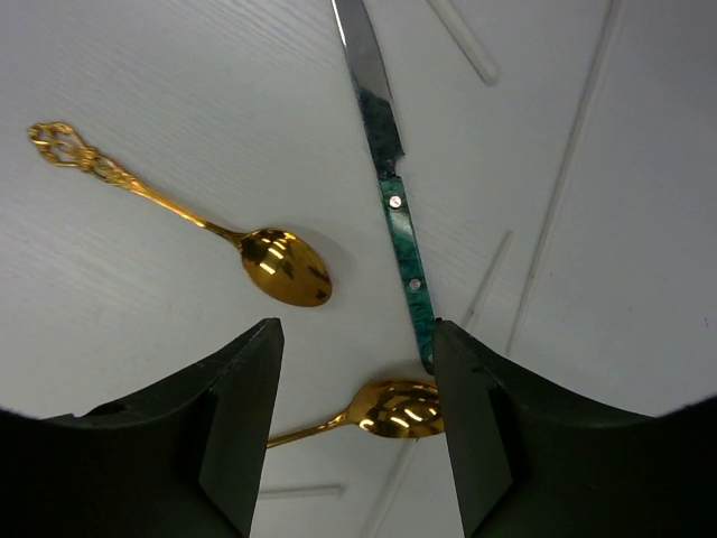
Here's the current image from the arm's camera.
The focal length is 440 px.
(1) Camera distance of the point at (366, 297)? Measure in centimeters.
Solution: about 24.6 cm
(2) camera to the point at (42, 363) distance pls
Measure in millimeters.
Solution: about 241 mm
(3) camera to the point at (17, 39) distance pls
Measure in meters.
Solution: about 0.200 m
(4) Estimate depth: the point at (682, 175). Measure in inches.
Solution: about 9.6 in
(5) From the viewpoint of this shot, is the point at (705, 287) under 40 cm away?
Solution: yes
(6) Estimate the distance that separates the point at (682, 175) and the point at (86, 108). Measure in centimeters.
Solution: about 31.4 cm
